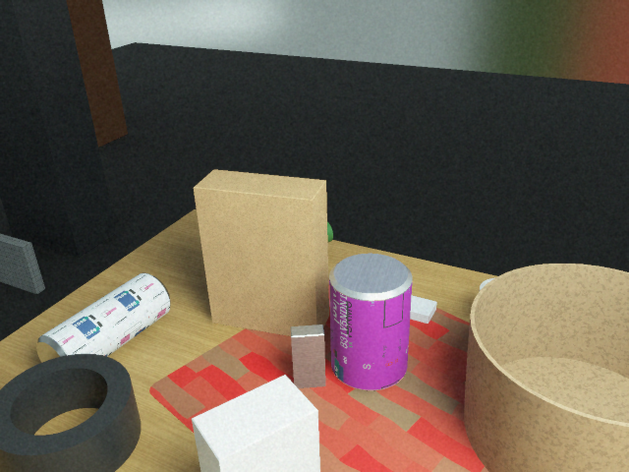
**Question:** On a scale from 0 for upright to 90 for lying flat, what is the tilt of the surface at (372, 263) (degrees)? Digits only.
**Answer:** 90

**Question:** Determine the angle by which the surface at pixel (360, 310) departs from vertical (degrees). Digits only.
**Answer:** 0

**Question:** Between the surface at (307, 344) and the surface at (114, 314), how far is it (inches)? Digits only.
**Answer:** 8.0

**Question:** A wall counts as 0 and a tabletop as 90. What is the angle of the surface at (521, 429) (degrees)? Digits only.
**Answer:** 2

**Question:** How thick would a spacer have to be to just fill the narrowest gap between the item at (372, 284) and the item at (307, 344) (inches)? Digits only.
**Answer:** 0.3

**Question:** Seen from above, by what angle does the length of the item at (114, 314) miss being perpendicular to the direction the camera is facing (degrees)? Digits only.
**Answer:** 57

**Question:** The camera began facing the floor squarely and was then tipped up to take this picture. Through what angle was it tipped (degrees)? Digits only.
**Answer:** 61

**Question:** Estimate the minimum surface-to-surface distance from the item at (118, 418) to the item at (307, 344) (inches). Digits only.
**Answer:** 5.5

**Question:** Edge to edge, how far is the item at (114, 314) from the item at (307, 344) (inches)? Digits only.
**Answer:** 6.5

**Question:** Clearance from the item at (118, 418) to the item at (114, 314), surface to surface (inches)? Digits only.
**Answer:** 0.2

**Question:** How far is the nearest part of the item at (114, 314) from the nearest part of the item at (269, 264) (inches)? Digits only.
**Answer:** 1.8

